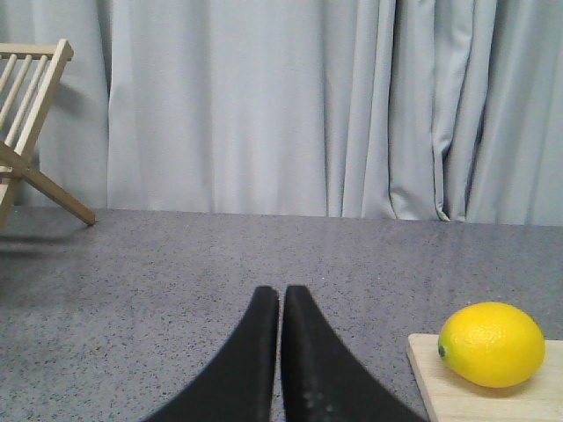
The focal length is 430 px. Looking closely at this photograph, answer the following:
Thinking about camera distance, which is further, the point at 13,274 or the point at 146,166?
the point at 146,166

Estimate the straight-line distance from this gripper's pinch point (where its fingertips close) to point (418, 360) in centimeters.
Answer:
31.6

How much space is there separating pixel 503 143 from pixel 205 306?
524 millimetres

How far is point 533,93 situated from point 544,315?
0.366m

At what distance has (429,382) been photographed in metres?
0.360

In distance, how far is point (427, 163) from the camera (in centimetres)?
69.0

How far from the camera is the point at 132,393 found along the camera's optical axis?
366 millimetres

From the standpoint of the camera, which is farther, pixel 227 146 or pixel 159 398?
pixel 227 146

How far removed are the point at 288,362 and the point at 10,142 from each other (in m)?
0.554

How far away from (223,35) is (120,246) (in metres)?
0.345

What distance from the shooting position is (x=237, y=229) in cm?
67.8

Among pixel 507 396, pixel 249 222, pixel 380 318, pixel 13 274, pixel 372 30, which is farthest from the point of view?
pixel 249 222

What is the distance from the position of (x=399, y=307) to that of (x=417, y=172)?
27.6 cm

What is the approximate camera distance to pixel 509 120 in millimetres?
679

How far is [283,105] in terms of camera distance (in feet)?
2.242

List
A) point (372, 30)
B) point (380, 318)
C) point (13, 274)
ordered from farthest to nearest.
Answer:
point (372, 30)
point (13, 274)
point (380, 318)

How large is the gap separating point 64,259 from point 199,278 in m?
0.187

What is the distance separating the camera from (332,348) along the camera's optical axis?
0.270ft

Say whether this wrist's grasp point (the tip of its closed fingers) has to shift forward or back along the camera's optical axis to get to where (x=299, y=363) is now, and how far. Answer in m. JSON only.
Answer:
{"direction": "back", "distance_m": 0.037}

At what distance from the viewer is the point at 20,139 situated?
51.2cm

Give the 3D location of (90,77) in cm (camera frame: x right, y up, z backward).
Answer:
(-29.2, 17.6, -66.7)

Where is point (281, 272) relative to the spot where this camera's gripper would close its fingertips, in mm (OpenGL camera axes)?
(0, -69, -443)

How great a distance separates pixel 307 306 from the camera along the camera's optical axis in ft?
0.325

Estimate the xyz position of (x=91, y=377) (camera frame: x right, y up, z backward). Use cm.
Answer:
(-16.6, -16.1, -38.2)

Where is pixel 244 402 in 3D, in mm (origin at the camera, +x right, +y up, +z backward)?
(-6, -31, -65)

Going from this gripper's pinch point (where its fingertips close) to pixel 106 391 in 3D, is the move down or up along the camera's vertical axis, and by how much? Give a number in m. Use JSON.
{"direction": "down", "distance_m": 0.133}

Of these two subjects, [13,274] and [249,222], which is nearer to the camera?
[13,274]
